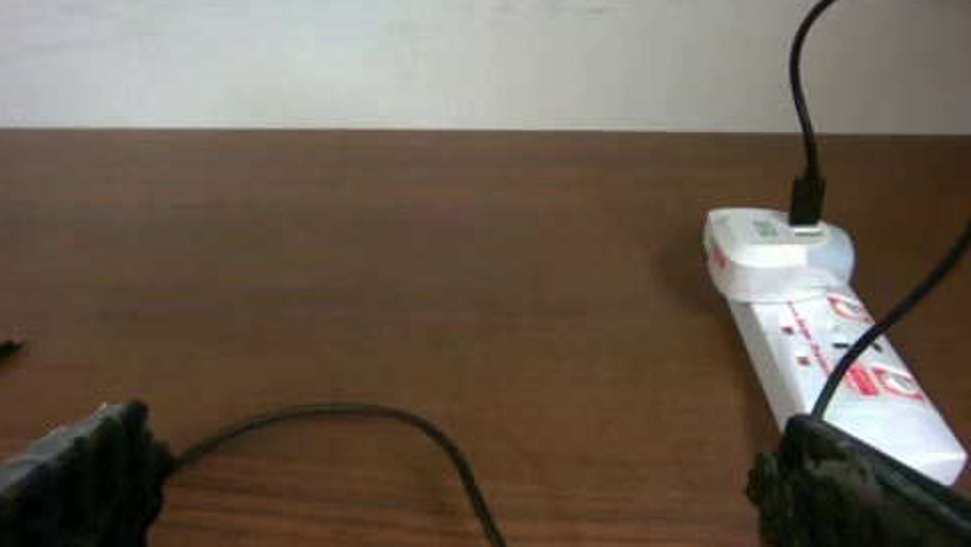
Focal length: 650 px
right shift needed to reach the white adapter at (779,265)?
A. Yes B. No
A
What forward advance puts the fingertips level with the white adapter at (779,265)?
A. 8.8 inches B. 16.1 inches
A
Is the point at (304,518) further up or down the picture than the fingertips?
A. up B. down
B
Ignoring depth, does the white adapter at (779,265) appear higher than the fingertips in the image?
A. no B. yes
B
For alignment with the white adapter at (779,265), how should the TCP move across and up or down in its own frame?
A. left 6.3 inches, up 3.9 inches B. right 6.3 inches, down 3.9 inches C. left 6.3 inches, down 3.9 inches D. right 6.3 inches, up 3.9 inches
B
